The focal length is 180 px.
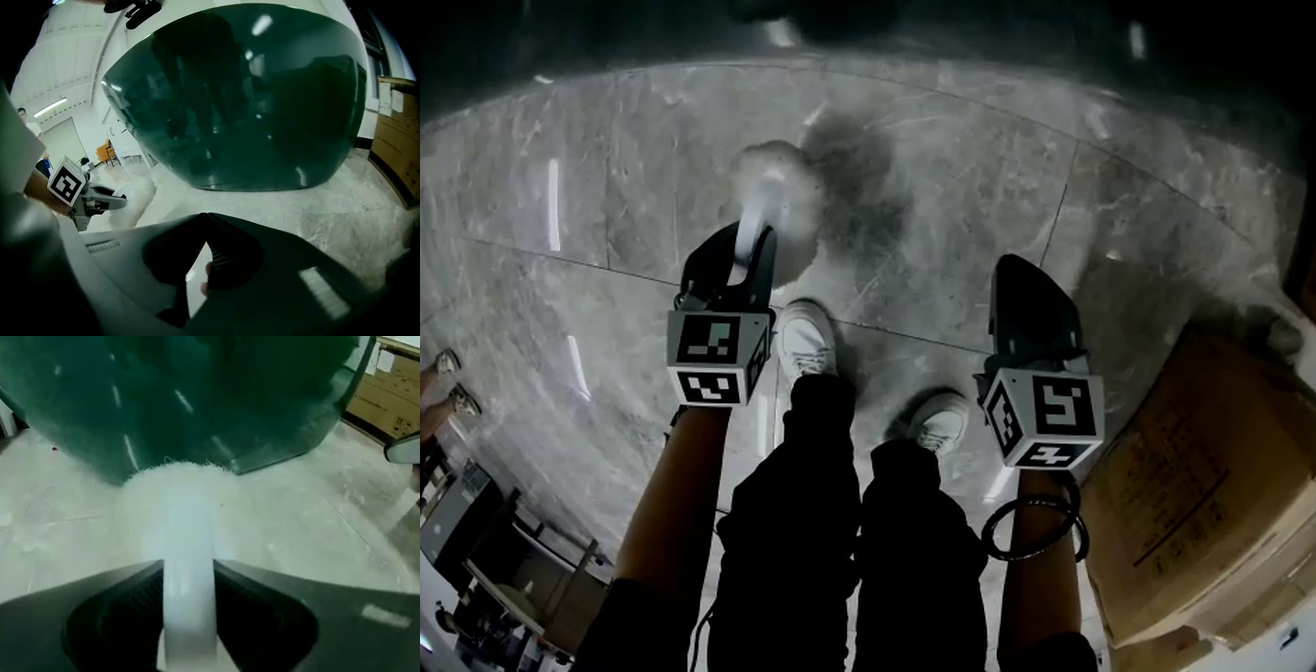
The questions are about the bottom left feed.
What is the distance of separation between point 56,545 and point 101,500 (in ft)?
0.419

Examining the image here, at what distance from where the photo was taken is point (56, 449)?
0.465 m

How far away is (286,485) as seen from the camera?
45.7 centimetres

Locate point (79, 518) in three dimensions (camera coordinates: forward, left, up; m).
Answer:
(0.315, 0.256, -0.036)

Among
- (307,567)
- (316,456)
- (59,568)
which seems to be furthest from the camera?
(316,456)

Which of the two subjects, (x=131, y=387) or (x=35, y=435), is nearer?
(x=131, y=387)

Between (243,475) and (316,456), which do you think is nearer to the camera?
(243,475)

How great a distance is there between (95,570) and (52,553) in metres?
0.093

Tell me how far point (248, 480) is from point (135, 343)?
0.382 metres

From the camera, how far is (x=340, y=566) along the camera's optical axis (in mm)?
311

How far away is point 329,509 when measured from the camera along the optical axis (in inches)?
16.20

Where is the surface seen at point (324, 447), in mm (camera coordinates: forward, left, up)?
(644, -448, 202)

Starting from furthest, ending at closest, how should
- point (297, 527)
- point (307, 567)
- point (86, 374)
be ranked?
1. point (297, 527)
2. point (307, 567)
3. point (86, 374)

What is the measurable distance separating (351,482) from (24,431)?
1.281 meters

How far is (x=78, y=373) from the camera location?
13.2 centimetres

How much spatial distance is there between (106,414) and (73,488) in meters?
0.269

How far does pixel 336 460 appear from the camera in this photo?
1.901ft

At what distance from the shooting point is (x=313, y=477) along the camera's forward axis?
1.618ft

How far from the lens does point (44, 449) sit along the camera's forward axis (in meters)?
0.457

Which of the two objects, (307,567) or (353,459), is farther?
(353,459)

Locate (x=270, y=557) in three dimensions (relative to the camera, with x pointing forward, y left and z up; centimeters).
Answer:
(31.7, -10.5, -9.2)

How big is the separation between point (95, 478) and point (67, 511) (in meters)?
0.113

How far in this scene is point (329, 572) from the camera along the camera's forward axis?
30.3cm
